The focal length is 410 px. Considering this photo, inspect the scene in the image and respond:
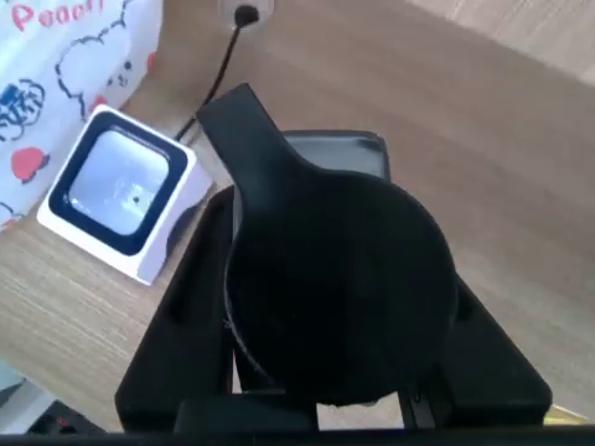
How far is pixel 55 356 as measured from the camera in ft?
0.990

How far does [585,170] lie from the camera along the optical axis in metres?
0.366

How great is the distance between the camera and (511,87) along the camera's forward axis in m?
0.379

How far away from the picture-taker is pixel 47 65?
281mm

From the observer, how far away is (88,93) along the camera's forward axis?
1.047ft

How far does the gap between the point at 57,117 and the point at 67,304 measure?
0.495ft

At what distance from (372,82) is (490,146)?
118 millimetres

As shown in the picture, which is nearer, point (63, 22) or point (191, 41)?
point (63, 22)

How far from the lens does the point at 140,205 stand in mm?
290

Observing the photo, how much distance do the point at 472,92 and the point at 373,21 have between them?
0.376 feet

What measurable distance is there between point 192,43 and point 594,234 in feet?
1.278

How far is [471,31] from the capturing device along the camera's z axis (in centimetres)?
38.6

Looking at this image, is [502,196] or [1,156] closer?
[1,156]

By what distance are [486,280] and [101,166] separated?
315 millimetres

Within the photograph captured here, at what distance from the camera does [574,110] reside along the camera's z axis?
1.233 ft

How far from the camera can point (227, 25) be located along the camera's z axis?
0.382 m

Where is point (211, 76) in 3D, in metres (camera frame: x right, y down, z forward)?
(-0.080, -0.137, 0.368)

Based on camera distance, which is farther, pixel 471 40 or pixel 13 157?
pixel 471 40

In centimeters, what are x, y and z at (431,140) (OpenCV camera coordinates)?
(11.7, -7.3, 36.4)

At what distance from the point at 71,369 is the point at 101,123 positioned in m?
0.194

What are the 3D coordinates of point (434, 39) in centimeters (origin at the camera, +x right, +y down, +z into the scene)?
(12.8, -17.4, 38.9)
